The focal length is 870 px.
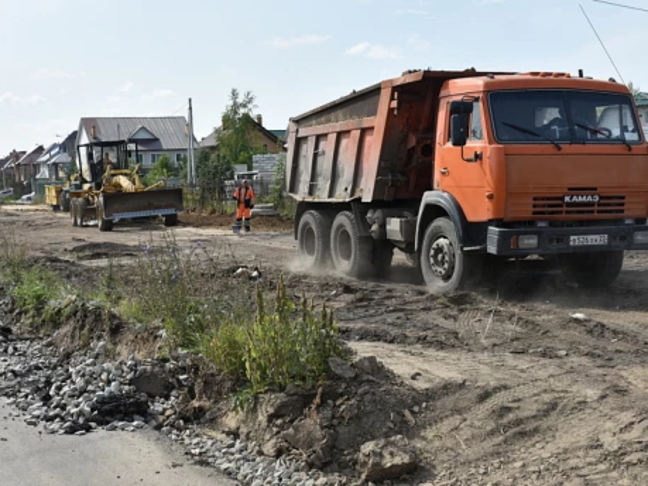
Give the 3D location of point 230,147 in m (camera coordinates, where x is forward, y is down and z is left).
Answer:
(56.33, -6.19, 6.06)

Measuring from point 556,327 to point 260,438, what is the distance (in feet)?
12.2

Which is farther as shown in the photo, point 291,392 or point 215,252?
point 215,252

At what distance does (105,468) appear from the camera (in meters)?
5.53

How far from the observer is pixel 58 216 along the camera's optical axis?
37.2 m

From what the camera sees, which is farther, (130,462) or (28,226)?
(28,226)

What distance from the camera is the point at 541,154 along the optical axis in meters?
9.34

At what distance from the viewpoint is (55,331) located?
31.8 feet

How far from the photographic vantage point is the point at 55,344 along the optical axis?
9.23 meters

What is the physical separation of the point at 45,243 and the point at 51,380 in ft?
48.9

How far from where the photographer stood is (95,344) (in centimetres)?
840

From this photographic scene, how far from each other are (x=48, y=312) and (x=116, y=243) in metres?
10.3

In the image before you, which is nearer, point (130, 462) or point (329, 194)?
point (130, 462)

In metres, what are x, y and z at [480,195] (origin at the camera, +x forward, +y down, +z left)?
(9.50, -0.52, -1.71)

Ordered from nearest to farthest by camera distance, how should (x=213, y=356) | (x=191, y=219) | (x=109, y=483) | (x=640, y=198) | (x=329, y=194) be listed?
(x=109, y=483), (x=213, y=356), (x=640, y=198), (x=329, y=194), (x=191, y=219)

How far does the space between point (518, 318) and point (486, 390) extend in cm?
306

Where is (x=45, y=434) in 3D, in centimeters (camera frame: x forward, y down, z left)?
(623, 138, 201)

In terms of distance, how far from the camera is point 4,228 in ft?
97.6

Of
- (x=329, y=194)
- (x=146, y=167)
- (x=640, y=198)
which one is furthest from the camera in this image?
(x=146, y=167)

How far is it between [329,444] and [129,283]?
5667 millimetres

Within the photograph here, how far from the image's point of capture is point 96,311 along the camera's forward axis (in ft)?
29.8

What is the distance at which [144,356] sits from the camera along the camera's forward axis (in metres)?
7.63

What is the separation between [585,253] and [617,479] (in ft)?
21.6
